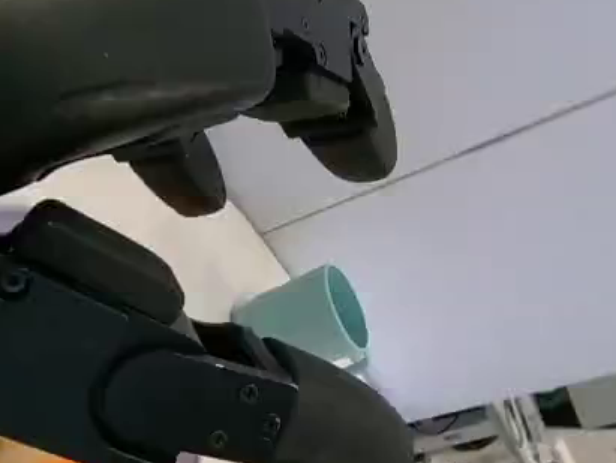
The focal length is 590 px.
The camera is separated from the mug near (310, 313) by 471 mm.
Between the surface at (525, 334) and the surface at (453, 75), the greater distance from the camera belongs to the surface at (525, 334).
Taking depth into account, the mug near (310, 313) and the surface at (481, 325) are 307 mm apart.
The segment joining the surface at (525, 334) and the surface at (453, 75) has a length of 350 mm.
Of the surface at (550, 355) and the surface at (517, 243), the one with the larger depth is the surface at (550, 355).
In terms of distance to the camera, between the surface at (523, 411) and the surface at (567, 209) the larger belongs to the surface at (523, 411).
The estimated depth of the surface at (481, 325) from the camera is 699 mm.
